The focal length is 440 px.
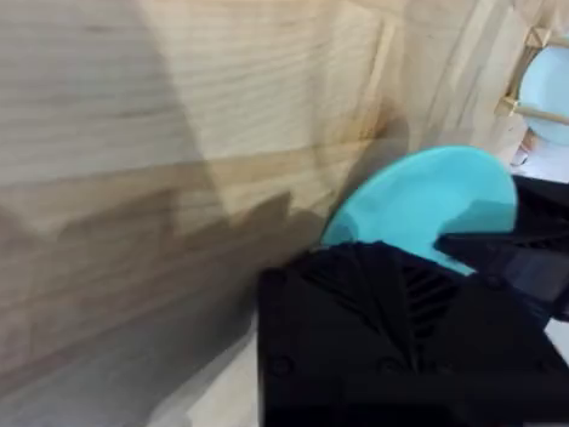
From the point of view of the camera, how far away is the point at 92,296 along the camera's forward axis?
9.4cm

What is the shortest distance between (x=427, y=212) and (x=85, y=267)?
16.1 centimetres

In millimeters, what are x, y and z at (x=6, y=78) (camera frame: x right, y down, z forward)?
(-40, -20, 61)

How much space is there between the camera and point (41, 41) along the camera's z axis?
63 millimetres

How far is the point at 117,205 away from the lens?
0.089 meters

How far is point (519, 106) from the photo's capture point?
0.472m

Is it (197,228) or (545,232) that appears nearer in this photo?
(197,228)

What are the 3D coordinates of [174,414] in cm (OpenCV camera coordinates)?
(-3.9, 7.0, 15.1)

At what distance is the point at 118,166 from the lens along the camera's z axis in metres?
0.085

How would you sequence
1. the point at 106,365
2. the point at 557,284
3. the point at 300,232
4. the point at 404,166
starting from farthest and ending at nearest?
the point at 557,284
the point at 404,166
the point at 300,232
the point at 106,365

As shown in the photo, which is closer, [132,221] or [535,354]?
[132,221]

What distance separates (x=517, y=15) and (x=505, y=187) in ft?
0.706

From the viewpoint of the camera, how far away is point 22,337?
8.2 centimetres

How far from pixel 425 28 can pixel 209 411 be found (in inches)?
7.36

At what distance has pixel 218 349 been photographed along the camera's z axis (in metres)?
0.160

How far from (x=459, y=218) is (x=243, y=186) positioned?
0.428ft

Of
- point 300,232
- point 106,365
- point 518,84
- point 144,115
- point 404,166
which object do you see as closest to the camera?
point 144,115

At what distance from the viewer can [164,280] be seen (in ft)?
0.373

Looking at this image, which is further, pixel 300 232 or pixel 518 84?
pixel 518 84

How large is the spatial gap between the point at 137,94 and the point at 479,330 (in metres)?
0.122

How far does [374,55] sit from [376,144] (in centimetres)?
3.8

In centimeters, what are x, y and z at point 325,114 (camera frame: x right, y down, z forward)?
(1.4, -3.4, 15.2)

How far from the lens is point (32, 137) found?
6.8 cm
